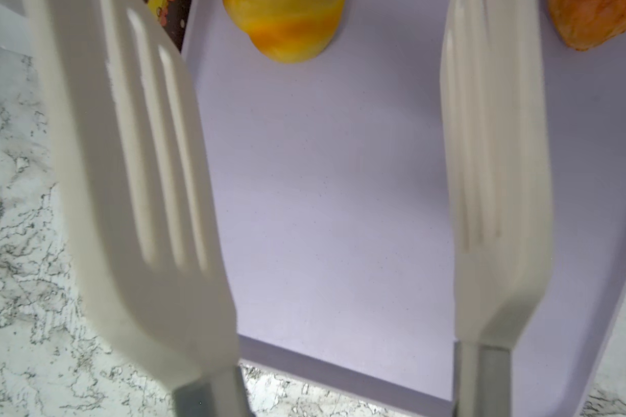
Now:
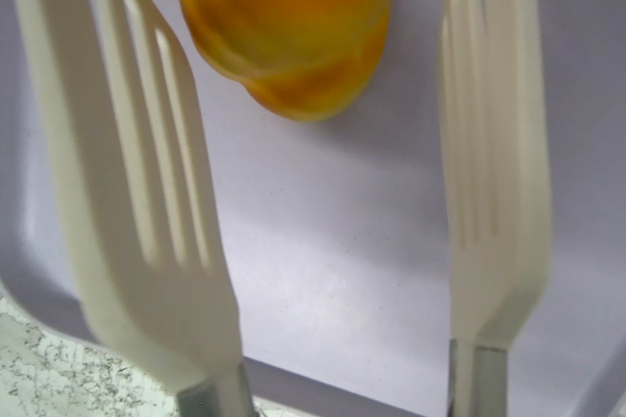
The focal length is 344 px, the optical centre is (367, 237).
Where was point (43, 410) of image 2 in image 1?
out of view
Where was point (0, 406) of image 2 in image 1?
[113, 416]
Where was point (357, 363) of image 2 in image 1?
[392, 356]
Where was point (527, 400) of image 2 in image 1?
[526, 380]
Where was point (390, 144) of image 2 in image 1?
[406, 193]
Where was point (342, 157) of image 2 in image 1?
[376, 204]
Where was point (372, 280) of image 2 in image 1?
[400, 288]
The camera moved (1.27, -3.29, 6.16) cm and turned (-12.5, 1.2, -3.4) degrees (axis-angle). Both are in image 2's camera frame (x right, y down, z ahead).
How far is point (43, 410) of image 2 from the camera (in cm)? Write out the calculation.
In image 1: out of view, so can't triangulate
Estimated depth: about 17.6 cm
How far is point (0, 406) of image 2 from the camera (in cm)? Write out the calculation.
In image 1: (113, 416)
Lens distortion: small, but non-square pixels can throw off triangulation
Estimated depth: about 17.5 cm
